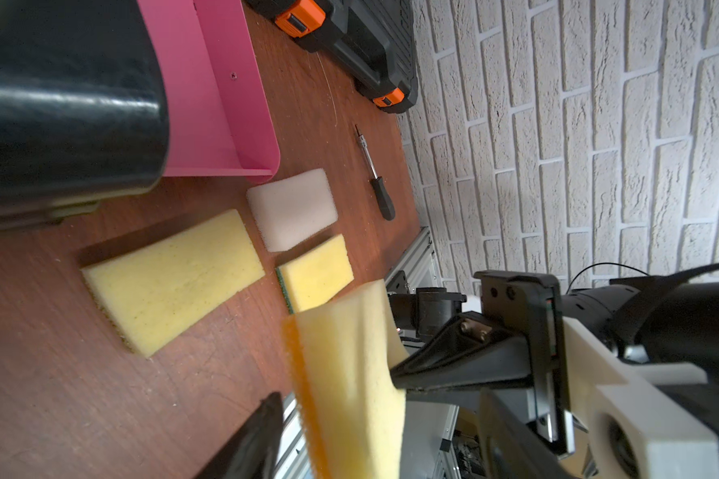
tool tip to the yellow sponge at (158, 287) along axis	11.2 centimeters.
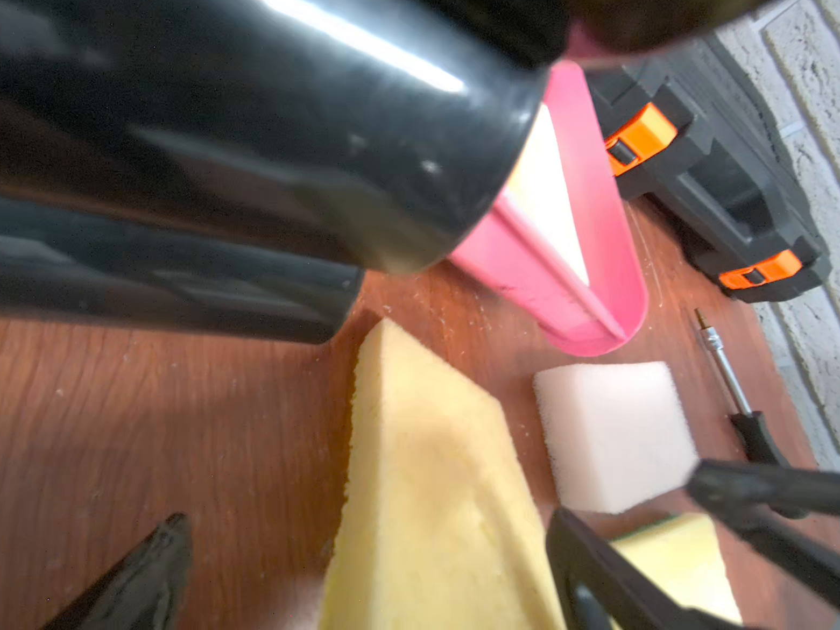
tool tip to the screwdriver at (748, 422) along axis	18.1 centimeters.
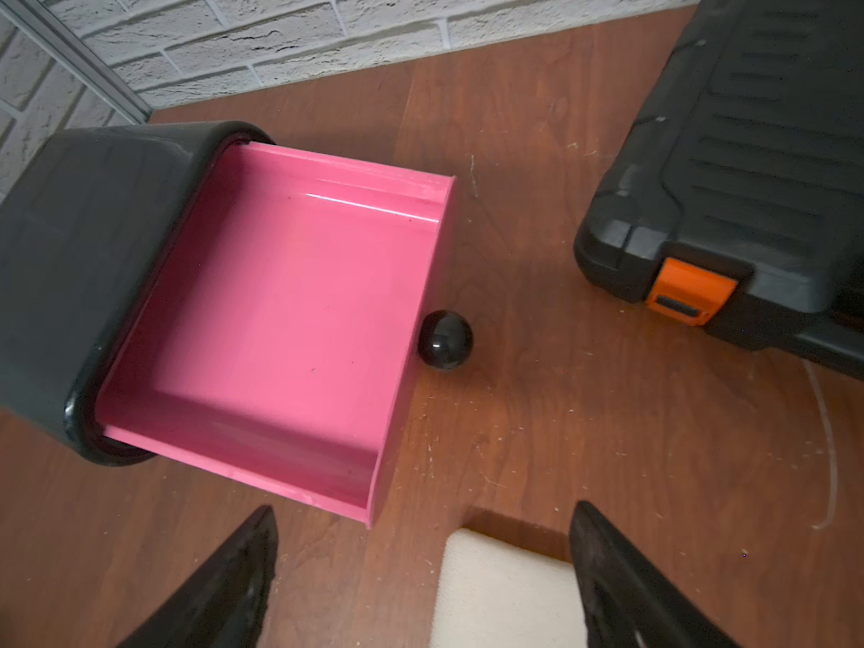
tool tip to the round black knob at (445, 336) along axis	9.6 centimeters.
